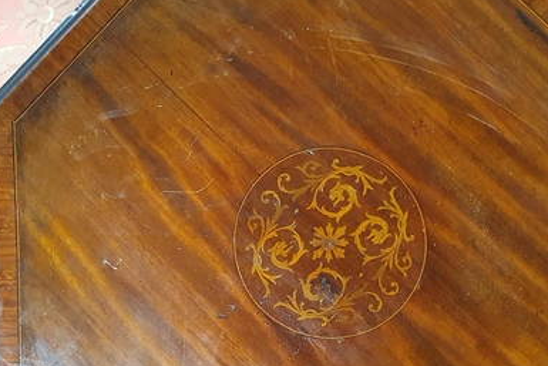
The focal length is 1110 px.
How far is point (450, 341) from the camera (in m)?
0.98
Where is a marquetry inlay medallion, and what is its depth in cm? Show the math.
Position in the image: (330, 242)
Edge pixels: (241, 205), (419, 279)
Size in the image = sqrt((419 - 241)**2 + (279 - 205)**2) = 193 px
Actual size ~ 17.0 cm
Distance from the camera = focal length * actual size / size in the image = 1110 * 17.0 / 193 = 97.8 cm
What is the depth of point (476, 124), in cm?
96.4
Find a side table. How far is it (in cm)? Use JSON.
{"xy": [325, 245], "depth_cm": 98.0}
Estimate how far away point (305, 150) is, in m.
0.97
